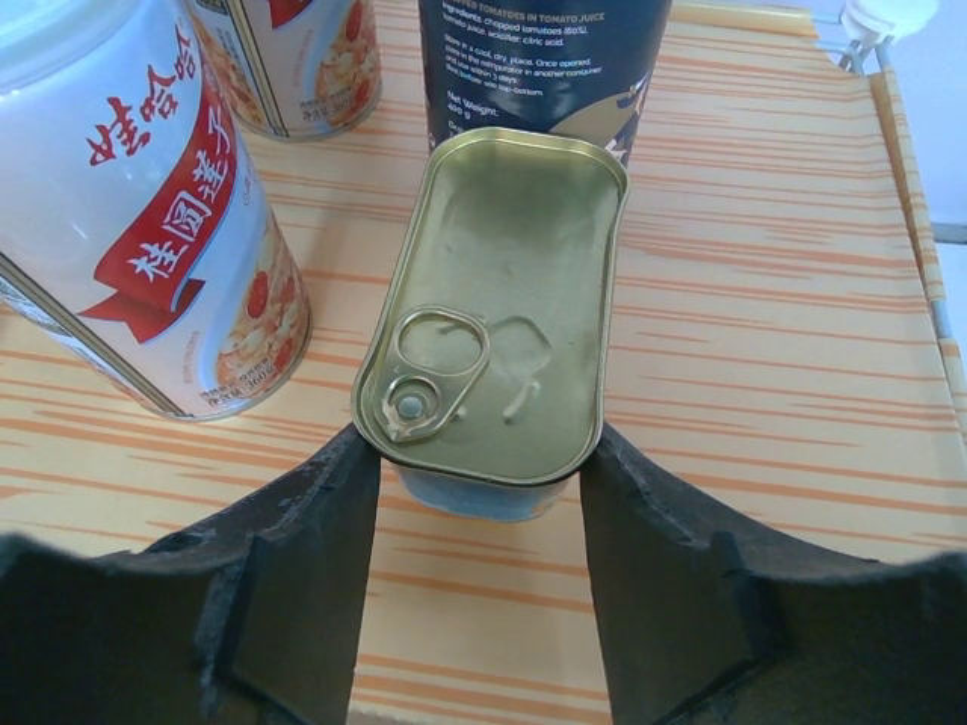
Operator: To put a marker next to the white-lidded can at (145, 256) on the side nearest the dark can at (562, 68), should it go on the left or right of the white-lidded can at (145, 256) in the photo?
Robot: right
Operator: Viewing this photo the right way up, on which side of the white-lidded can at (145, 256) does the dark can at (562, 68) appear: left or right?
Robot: right
